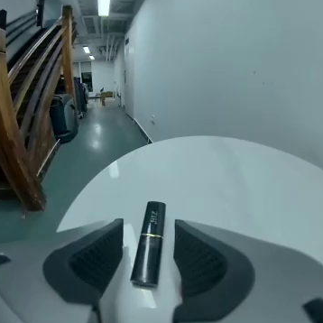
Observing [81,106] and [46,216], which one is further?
[81,106]

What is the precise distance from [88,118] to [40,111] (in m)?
1.938

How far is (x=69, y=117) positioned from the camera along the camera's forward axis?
71.65 inches

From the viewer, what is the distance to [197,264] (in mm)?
76

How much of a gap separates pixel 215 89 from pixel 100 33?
4414 mm

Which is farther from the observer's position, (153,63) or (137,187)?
(153,63)

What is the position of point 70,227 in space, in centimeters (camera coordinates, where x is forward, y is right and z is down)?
(11.7, -9.3, 7.0)

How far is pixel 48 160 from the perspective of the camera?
1301 mm

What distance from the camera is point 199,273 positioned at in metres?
0.071

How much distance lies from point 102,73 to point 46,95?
3333mm

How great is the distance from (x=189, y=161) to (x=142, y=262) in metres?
0.181

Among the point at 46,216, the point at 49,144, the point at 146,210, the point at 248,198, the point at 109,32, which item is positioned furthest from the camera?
the point at 109,32

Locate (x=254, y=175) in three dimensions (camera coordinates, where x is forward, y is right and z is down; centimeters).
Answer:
(22.5, 17.0, 2.7)

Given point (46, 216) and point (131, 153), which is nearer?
point (131, 153)

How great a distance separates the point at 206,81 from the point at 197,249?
0.880 m

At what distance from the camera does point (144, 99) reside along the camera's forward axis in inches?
77.83

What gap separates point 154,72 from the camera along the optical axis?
143.7 centimetres

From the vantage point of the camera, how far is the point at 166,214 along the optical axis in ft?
0.491

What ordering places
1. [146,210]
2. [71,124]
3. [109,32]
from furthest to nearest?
[109,32]
[71,124]
[146,210]

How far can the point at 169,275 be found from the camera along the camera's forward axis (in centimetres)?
9.6

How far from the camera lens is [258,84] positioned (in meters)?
0.447

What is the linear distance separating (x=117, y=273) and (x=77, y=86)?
3.462 metres

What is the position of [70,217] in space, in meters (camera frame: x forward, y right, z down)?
(0.127, -0.099, 0.063)
